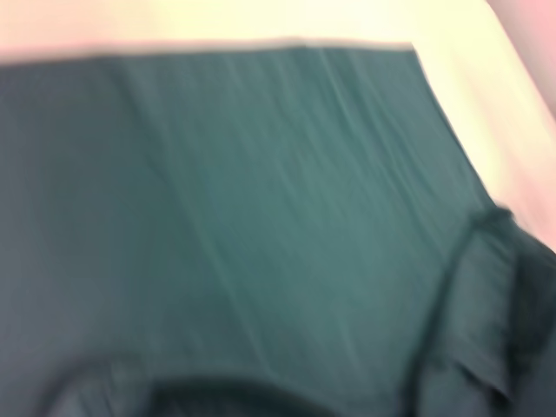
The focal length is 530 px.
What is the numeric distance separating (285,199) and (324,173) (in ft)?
0.167

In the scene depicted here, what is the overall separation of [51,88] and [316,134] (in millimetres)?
192

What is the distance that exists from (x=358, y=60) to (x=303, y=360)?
29.2 cm

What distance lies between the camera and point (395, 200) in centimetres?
43.0

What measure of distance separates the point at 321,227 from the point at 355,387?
10.6 centimetres

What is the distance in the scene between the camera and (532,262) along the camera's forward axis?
50.3 cm

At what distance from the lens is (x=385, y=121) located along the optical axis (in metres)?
0.462

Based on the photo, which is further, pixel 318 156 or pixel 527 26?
pixel 527 26

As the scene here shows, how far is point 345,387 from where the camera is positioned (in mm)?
320

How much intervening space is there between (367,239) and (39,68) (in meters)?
0.241

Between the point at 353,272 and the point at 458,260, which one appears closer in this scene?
the point at 353,272

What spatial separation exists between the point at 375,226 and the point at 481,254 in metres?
0.131

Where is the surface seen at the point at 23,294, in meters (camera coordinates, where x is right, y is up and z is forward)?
(-0.109, -0.036, 0.234)

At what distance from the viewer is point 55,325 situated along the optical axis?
23.6cm

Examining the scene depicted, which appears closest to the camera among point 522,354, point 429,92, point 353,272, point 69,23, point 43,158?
point 43,158

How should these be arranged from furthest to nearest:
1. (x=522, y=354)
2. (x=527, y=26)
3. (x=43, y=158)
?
(x=527, y=26), (x=522, y=354), (x=43, y=158)

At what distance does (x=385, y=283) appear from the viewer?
38.1cm

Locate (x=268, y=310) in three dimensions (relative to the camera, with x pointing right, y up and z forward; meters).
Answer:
(-0.002, -0.057, 0.308)

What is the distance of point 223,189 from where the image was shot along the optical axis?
0.322m

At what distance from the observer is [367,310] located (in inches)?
14.08

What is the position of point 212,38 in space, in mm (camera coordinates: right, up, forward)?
(-43, 123, 378)

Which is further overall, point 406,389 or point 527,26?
point 527,26

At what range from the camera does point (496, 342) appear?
425mm
